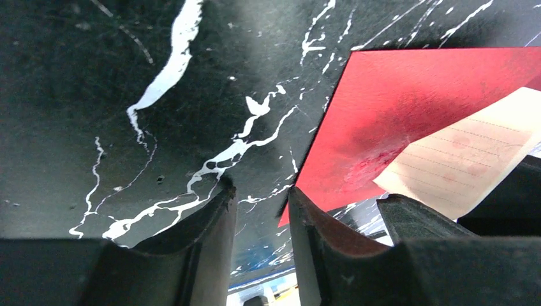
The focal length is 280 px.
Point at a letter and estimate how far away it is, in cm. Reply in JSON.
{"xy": [459, 159], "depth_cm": 16.5}
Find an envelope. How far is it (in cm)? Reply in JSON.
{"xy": [409, 102], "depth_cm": 13.6}
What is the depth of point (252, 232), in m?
0.229
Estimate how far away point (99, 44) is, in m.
0.063
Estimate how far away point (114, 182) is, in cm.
10.6
